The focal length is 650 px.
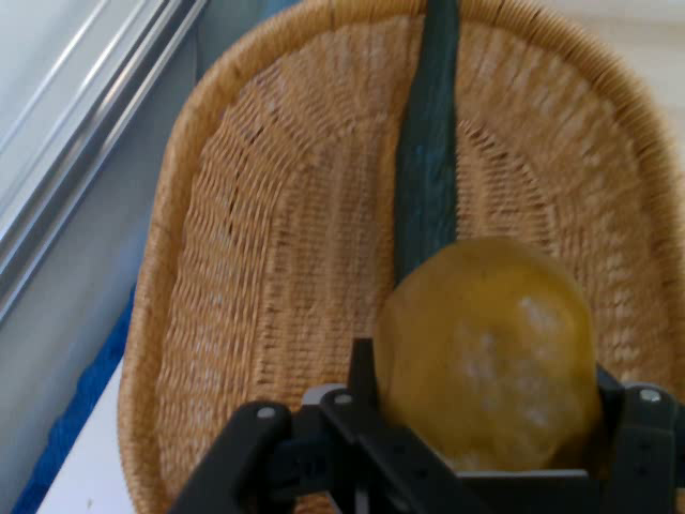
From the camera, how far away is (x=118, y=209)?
1.862 ft

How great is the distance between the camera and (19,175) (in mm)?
459

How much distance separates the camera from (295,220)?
0.393 metres

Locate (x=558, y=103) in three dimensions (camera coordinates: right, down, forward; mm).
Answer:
(124, -89, 377)

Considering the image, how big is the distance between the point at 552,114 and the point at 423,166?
0.097 meters

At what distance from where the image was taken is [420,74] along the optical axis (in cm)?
35.3

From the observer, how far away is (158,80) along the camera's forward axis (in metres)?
0.547

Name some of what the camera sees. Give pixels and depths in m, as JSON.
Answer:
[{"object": "wicker basket", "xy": [247, 269], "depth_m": 0.373}, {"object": "yellowish-brown fruit", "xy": [487, 354], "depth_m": 0.137}]

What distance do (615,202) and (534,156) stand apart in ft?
0.192

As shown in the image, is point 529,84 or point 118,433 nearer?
point 118,433

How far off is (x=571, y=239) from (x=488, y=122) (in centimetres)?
8.9

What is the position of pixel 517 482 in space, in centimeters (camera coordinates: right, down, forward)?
(3.0, 3.8, 11.1)

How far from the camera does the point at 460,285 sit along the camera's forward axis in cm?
14.6

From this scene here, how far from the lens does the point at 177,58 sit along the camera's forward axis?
0.562 m

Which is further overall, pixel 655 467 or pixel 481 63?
pixel 481 63

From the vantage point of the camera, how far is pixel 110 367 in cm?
58.5

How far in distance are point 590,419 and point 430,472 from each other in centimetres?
5.4

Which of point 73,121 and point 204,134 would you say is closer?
point 204,134
